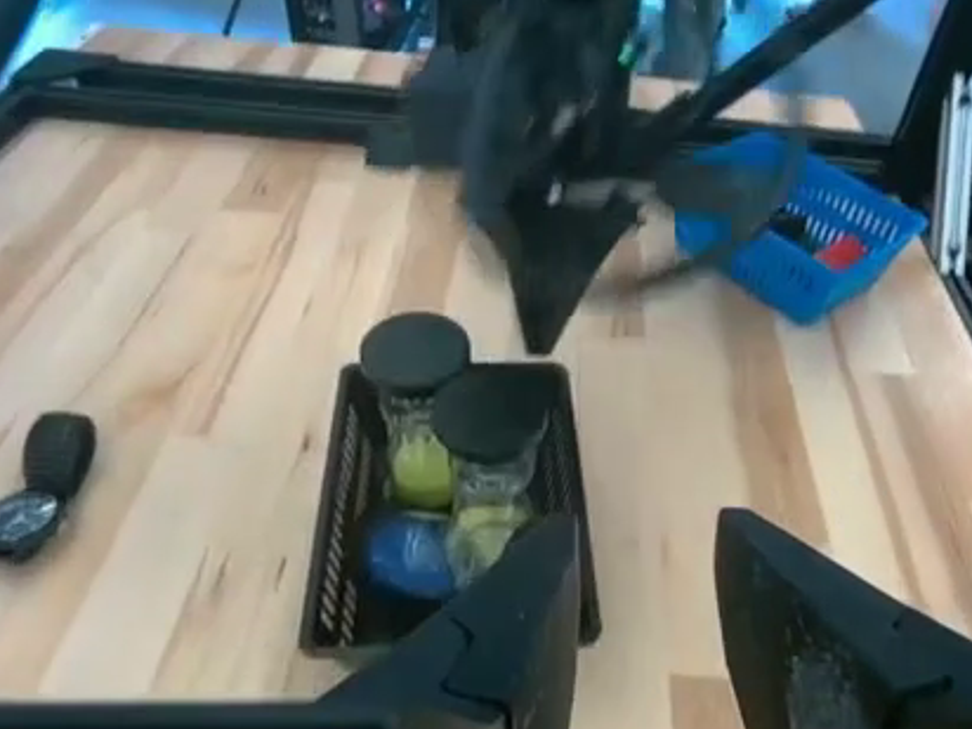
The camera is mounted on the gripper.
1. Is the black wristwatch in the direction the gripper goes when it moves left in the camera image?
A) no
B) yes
B
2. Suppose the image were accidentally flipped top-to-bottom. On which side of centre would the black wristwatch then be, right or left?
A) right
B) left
B
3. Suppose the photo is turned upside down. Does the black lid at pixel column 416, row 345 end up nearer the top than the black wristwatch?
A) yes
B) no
B
